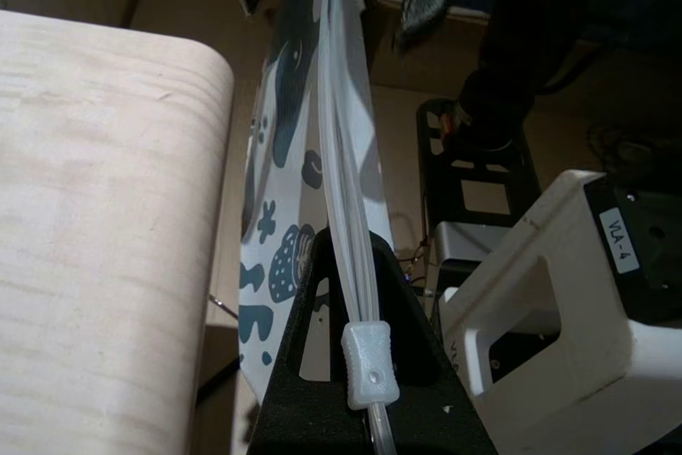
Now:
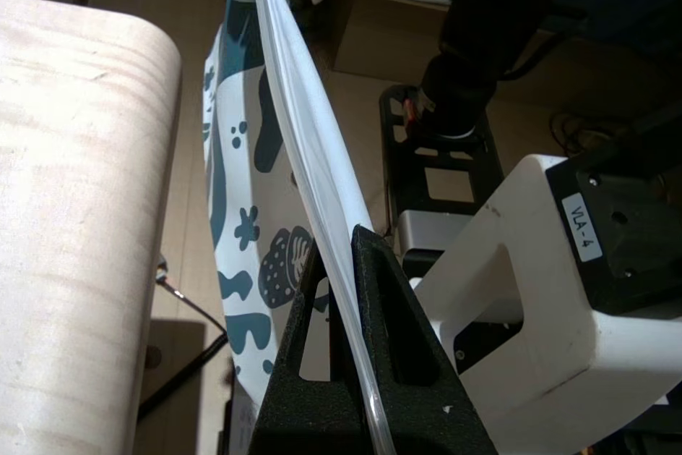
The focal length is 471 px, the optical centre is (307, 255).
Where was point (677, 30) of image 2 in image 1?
out of view
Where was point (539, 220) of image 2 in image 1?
[576, 233]
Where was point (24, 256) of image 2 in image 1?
[103, 259]
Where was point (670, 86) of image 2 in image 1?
out of view
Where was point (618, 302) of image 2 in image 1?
[655, 312]
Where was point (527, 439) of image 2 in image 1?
[561, 447]
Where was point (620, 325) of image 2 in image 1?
[656, 335]
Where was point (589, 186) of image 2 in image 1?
[626, 202]
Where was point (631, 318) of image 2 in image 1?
[668, 328]
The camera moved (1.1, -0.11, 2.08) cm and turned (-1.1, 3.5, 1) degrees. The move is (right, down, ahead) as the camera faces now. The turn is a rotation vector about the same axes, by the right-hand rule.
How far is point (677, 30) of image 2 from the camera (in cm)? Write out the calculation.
In image 1: out of view, so can't triangulate
Depth by eye ≈ 134.0 cm
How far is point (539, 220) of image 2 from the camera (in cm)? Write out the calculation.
In image 1: (576, 233)
Lens distortion: small
With the camera's turn undone = (576, 233) rotated by (1.1, -3.5, -1) degrees = (539, 220)
Disparity in x = 539 - 539 = 0 px, too small to triangulate
Depth by eye ≈ 27.2 cm
